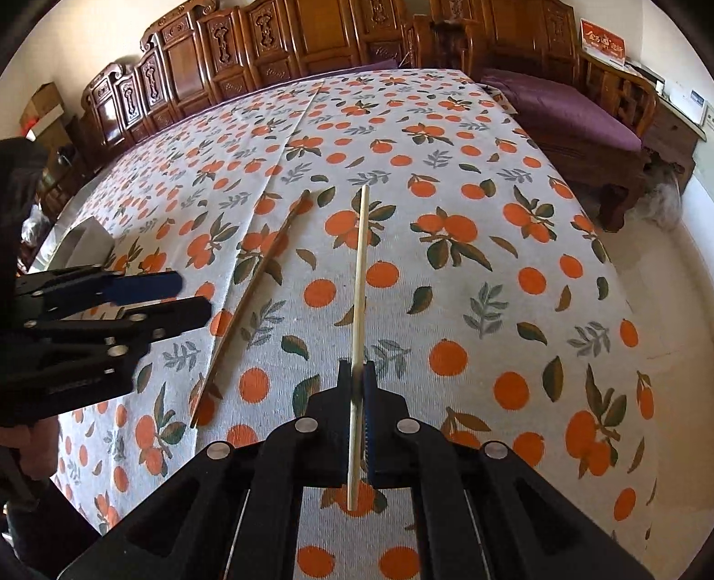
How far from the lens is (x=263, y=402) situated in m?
0.145

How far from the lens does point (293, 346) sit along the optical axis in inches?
6.37

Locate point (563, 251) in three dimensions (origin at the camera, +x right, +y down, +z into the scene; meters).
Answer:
(0.154, -0.031, 0.168)

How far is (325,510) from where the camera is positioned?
0.355 ft

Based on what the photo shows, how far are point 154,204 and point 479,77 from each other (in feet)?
2.485

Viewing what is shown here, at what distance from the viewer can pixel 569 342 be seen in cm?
13.3

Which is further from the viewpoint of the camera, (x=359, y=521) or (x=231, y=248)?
(x=231, y=248)

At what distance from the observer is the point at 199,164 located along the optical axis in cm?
34.1

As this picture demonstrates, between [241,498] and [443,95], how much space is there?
0.495m

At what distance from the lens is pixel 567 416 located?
11.1cm

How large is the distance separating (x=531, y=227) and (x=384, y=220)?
0.382ft

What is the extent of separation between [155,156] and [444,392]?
0.685 meters

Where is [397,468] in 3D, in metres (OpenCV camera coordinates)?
(0.011, 0.048, 0.065)

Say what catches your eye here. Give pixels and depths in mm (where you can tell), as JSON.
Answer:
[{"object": "purple cushion", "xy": [568, 112]}, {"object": "orange-printed white tablecloth", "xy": [472, 249], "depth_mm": 180}, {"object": "grey utensil tray", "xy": [86, 242]}]

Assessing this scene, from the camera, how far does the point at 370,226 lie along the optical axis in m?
0.205

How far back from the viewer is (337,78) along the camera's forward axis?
18.82 inches

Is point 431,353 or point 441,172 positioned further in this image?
point 441,172

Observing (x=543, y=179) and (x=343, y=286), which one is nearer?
(x=343, y=286)
